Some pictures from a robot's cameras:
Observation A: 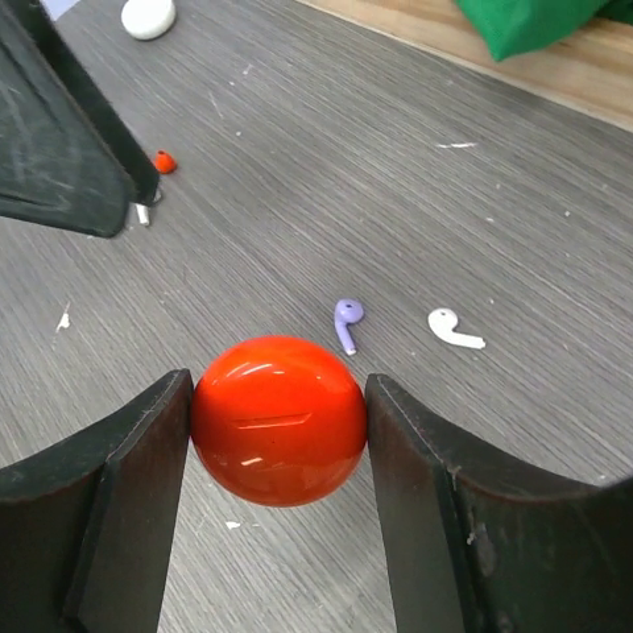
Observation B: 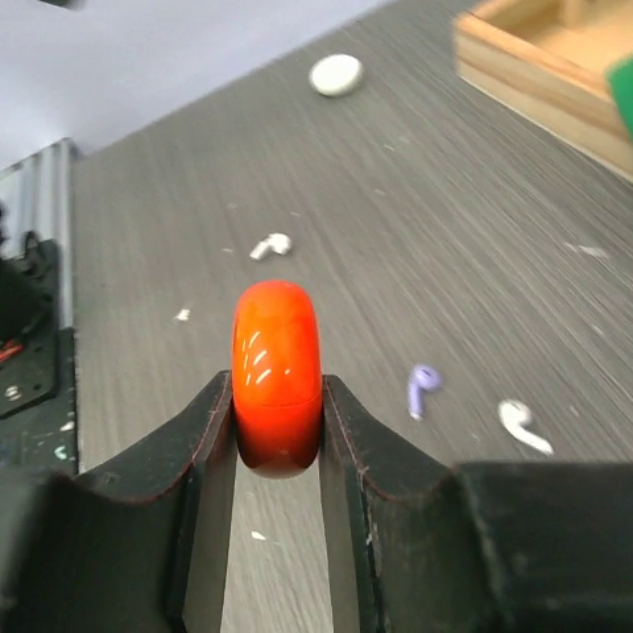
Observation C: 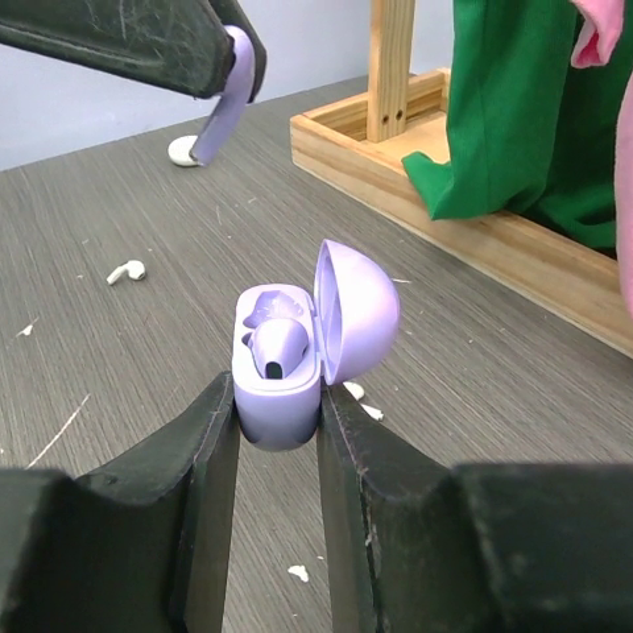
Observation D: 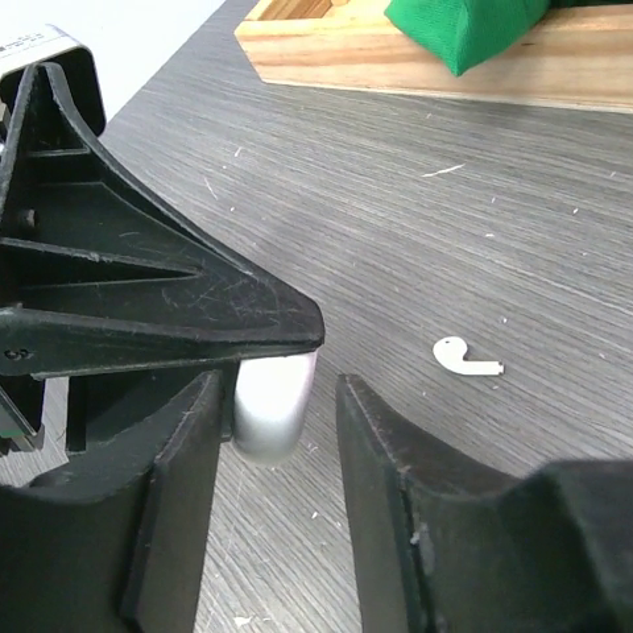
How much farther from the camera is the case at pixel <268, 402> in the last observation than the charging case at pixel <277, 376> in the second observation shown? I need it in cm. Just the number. 2.1
